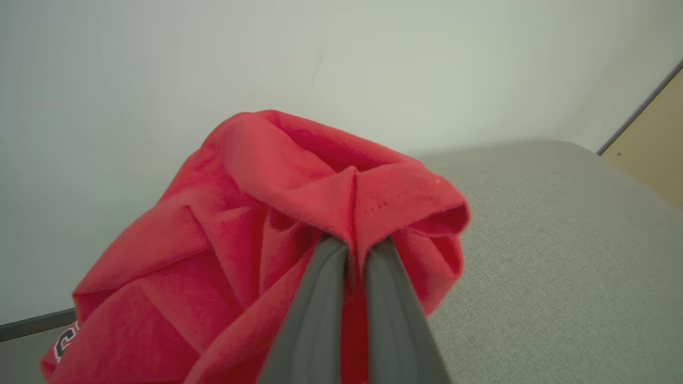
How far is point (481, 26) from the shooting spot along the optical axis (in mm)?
352

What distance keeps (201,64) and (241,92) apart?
0.050m

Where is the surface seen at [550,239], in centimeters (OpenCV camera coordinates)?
(24.8, 6.0, 30.7)

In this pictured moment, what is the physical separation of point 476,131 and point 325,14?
1.272 ft

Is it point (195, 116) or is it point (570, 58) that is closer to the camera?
point (195, 116)

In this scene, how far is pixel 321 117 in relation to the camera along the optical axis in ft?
1.230

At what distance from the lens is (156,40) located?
0.241 m

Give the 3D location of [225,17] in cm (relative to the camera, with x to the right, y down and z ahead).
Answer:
(-11.0, -16.4, 24.7)

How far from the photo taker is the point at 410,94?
400mm

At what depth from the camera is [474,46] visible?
0.374 meters

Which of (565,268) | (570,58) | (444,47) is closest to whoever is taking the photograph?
(565,268)

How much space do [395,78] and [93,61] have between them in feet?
1.103

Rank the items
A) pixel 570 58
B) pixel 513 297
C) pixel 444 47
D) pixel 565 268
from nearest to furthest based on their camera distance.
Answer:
pixel 513 297 < pixel 565 268 < pixel 444 47 < pixel 570 58

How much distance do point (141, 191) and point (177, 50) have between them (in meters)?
0.213

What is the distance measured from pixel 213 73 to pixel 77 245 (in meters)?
0.363

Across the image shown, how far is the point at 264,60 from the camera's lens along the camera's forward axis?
11.45 inches

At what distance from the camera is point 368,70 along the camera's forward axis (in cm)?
34.5

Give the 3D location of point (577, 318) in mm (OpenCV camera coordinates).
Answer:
(220, 121, 237)

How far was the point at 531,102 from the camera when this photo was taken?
0.533 metres

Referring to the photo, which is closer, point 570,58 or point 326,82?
point 326,82

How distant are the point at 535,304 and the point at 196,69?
1.330ft

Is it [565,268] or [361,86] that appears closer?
[565,268]

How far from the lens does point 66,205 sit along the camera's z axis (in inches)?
13.20
